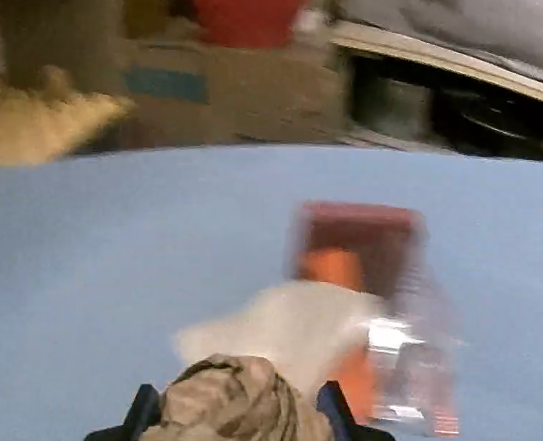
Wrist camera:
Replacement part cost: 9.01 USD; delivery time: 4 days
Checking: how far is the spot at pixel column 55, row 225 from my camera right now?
30.7 cm

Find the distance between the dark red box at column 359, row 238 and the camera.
20.0 cm

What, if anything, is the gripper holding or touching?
A crumpled brown item, apparently paper.

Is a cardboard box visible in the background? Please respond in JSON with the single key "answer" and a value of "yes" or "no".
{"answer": "yes"}

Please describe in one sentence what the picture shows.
The picture shows a gripper with a crumpled brown item above a blue surface, on which lie a dark red box-like object, something orange, a whitish item and a clear plastic item.

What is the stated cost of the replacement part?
The replacement part costs 9.01 USD.

